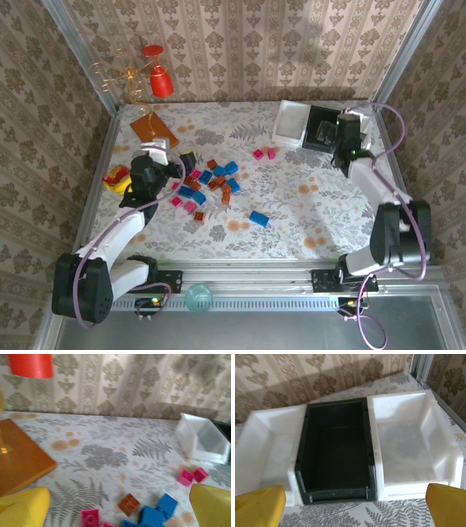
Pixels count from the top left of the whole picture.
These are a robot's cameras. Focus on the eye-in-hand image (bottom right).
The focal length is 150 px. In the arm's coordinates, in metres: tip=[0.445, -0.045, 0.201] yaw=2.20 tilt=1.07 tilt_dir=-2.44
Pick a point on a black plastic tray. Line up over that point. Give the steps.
Black plastic tray: pixel (338, 454)
Going straight down, the gripper lands at: (371, 522)
Error right in the image ≈ -0.059 m
Error up in the image ≈ 0.126 m
Image right, in the arm's axes = (cos(yaw), sin(yaw)) = (cos(2.20), sin(2.20)) = (-0.589, 0.808)
Image up, in the arm's axes = (-sin(yaw), cos(yaw)) = (-0.808, -0.589)
Move = error right × image right + error up × image up = -0.059 × (-0.589, 0.808) + 0.126 × (-0.808, -0.589) = (-0.067, -0.122) m
New position = tip + move = (0.445, -0.045) + (-0.067, -0.122) = (0.378, -0.167) m
Length of the move = √((-0.067)² + (-0.122)²) = 0.139 m
Lined up before moving (within 0.02 m)? 0.139 ≥ 0.02, so no
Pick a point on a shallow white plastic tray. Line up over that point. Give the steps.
Shallow white plastic tray: pixel (266, 446)
Going straight down, the gripper lands at: (371, 522)
Error right in the image ≈ -0.219 m
Error up in the image ≈ 0.149 m
Image right, in the arm's axes = (cos(yaw), sin(yaw)) = (cos(2.20), sin(2.20)) = (-0.589, 0.808)
Image up, in the arm's axes = (-sin(yaw), cos(yaw)) = (-0.808, -0.589)
Move = error right × image right + error up × image up = -0.219 × (-0.589, 0.808) + 0.149 × (-0.808, -0.589) = (0.009, -0.265) m
New position = tip + move = (0.445, -0.045) + (0.009, -0.265) = (0.454, -0.310) m
Length of the move = √(0.009² + (-0.265)²) = 0.265 m
Lined up before moving (within 0.02 m)? 0.265 ≥ 0.02, so no
